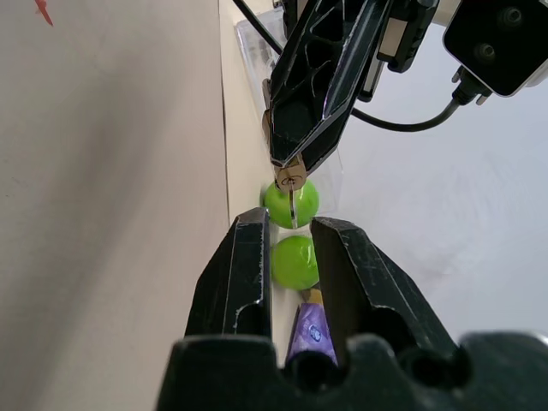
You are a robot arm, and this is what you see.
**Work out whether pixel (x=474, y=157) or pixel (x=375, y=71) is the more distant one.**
Comparing how far pixel (x=474, y=157) and pixel (x=375, y=71) are from the camera, the farther is pixel (x=474, y=157).

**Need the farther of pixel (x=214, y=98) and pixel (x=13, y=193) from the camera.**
Of pixel (x=214, y=98) and pixel (x=13, y=193), the one sitting further away is pixel (x=214, y=98).

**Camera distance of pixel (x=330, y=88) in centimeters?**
The camera's distance to pixel (x=330, y=88) comes out to 10.4 centimetres.

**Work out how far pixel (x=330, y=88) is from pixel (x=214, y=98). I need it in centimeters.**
The 3D distance between pixel (x=330, y=88) and pixel (x=214, y=98) comes to 31.3 centimetres.

